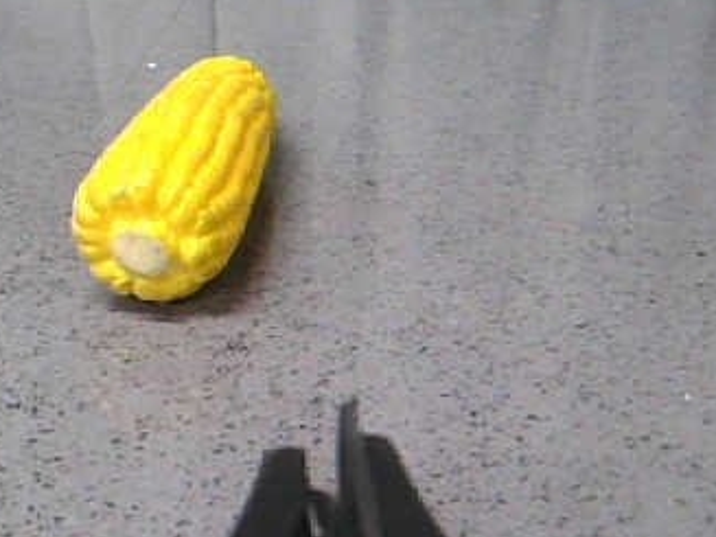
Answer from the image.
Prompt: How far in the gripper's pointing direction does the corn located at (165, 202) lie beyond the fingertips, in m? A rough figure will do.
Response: 0.20

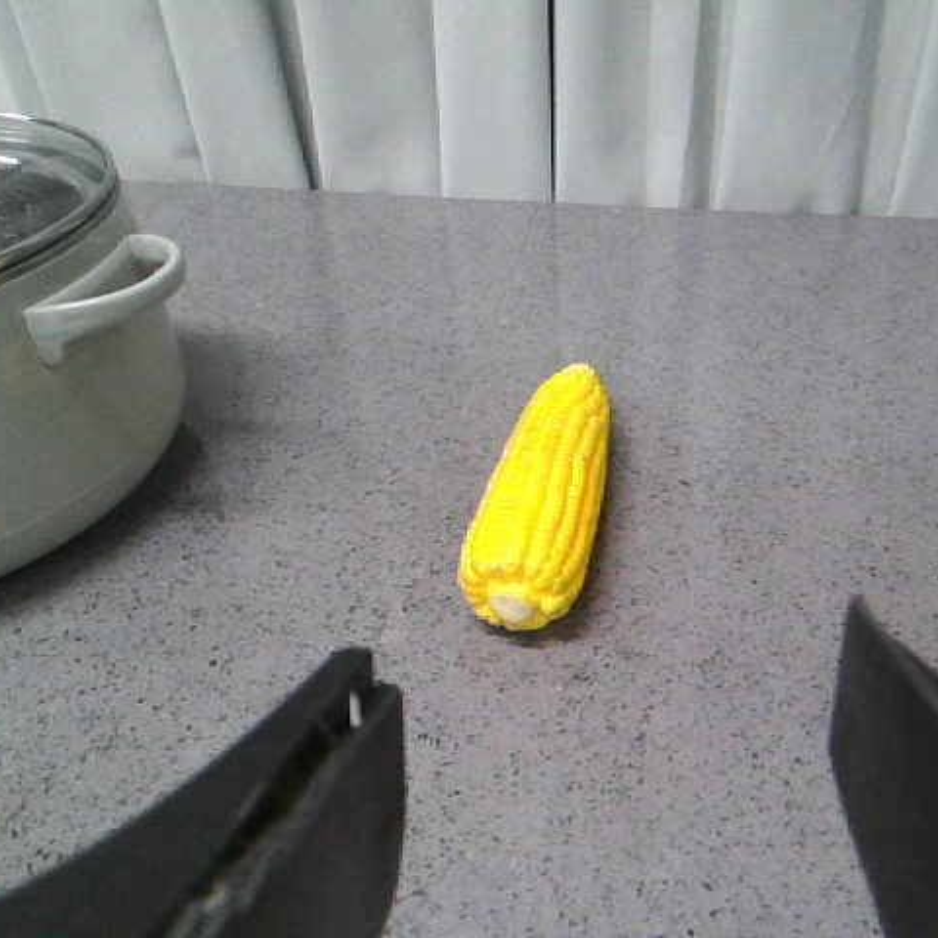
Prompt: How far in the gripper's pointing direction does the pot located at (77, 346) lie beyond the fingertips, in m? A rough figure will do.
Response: 0.27

